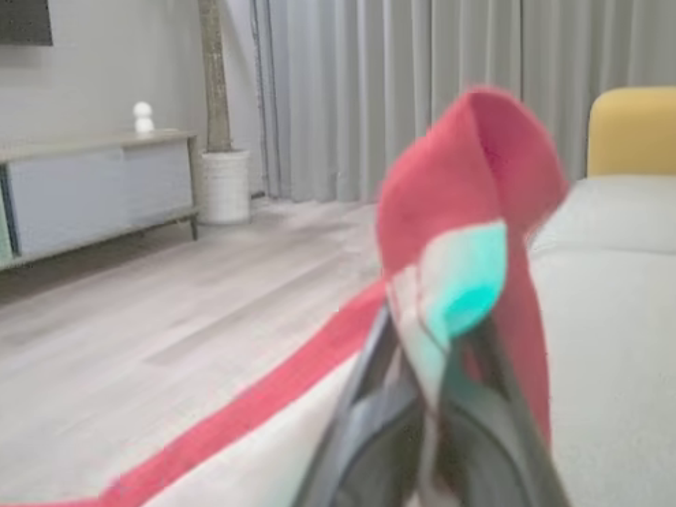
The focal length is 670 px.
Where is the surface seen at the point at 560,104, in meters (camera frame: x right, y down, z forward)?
(1.173, -0.788, 3.426)

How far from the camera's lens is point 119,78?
322.5cm

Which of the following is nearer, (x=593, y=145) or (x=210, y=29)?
(x=593, y=145)

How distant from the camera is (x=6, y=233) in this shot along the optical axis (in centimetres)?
236.3

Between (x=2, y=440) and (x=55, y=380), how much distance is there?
11.34 inches

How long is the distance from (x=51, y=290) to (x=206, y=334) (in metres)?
0.833

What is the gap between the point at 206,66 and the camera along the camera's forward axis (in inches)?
137.36

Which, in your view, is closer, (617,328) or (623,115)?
(617,328)

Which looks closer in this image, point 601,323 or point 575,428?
point 575,428

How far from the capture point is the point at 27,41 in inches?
107.12

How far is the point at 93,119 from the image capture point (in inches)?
122.24

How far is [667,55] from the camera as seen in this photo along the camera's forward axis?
315.2cm

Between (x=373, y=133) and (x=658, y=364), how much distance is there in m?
3.238

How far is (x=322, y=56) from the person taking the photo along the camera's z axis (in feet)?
12.993

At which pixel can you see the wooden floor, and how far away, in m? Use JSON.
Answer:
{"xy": [70, 357], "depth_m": 1.959}

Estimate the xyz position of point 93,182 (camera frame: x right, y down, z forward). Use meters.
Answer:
(-0.907, -0.267, 2.656)

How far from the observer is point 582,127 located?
11.118ft

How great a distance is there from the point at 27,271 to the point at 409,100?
210.2cm
